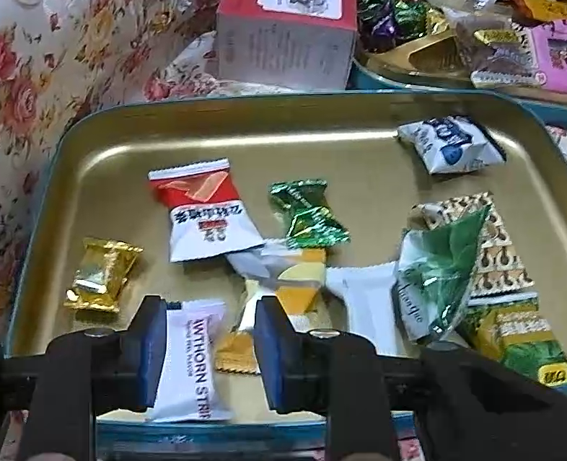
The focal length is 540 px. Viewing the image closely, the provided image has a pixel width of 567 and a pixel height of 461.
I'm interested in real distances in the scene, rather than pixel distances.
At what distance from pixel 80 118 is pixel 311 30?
0.165m

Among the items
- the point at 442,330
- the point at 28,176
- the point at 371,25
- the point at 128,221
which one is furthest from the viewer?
the point at 371,25

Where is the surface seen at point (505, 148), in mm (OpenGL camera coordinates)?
(157, 54, -352)

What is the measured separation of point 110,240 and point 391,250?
156 millimetres

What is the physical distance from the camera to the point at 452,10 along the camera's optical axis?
36.3 centimetres

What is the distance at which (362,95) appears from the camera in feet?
1.102

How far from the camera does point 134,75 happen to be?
1.193ft

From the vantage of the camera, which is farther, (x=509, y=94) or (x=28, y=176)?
(x=509, y=94)

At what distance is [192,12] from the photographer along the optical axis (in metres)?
0.388

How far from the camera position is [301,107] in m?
0.338

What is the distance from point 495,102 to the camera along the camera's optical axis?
0.340 m

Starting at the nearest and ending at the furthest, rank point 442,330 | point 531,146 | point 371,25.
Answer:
point 442,330, point 531,146, point 371,25

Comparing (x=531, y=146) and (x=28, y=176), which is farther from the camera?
(x=531, y=146)

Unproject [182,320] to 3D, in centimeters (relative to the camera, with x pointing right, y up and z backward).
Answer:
(-4.6, -4.2, -24.4)

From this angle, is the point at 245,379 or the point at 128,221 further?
the point at 128,221

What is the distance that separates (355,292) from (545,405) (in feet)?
0.577

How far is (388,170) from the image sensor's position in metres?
0.335

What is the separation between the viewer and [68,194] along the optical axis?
11.88 inches

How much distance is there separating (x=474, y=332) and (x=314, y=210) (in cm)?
10.6

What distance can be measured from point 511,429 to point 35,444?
0.066 meters

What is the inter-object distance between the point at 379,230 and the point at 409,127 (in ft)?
0.264

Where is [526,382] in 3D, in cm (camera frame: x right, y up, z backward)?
(4.2, -2.7, -8.4)

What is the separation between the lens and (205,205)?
0.292 meters
